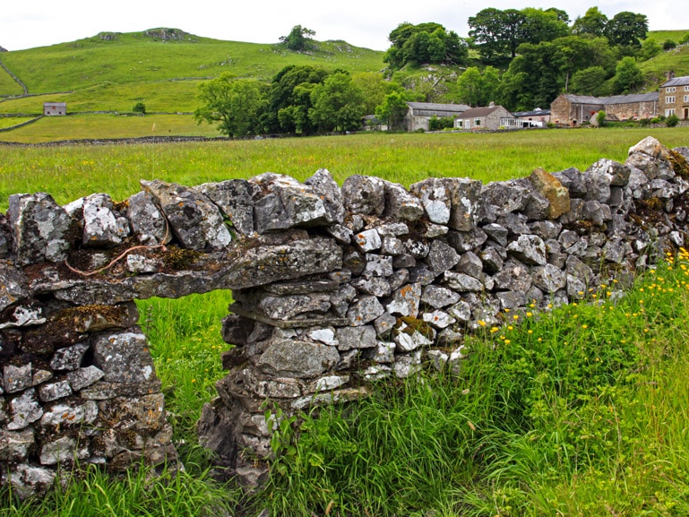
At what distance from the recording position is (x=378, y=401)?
416cm

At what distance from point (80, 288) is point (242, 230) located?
1.08 metres

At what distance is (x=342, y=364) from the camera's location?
4134 millimetres

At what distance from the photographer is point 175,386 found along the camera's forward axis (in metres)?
5.02

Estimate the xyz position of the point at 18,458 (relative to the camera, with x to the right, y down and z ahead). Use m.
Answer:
(-1.89, 1.16, 3.17)

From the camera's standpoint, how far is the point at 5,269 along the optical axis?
10.2ft

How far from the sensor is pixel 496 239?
16.2ft

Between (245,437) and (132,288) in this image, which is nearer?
(132,288)

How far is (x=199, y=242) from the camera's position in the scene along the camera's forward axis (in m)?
3.63

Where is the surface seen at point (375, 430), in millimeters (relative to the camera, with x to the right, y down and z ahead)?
(232, 1265, 3957)

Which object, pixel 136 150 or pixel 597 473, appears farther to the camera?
pixel 136 150

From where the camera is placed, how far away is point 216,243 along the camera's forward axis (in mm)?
3685

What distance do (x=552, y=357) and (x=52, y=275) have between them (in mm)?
3715

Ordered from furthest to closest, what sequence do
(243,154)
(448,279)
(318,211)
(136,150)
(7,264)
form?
(136,150) > (243,154) > (448,279) > (318,211) > (7,264)

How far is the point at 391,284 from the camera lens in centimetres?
435

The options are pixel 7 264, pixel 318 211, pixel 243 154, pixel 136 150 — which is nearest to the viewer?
pixel 7 264

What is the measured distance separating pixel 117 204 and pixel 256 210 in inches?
36.4

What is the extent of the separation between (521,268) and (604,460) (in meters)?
2.00

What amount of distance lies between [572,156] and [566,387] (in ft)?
34.3

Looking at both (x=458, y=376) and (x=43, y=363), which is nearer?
(x=43, y=363)

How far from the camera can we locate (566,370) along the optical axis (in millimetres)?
4366

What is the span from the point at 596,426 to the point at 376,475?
1556mm

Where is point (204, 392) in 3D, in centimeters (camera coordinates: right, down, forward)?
(-125, 120, 486)
